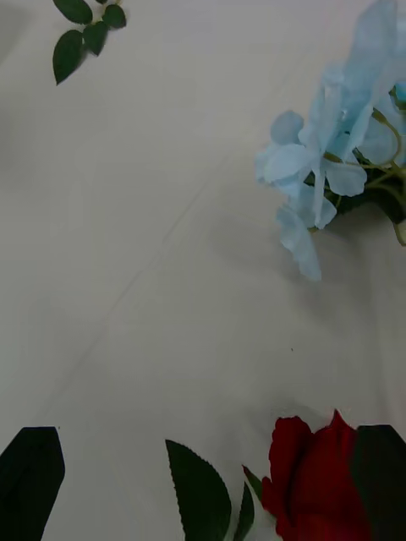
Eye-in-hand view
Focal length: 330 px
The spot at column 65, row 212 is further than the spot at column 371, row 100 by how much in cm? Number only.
21.9

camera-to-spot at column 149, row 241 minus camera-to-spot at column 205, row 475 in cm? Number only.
12.5

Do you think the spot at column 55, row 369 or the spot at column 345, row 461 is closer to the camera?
spot at column 345, row 461

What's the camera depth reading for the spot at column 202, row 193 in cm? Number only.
29.7

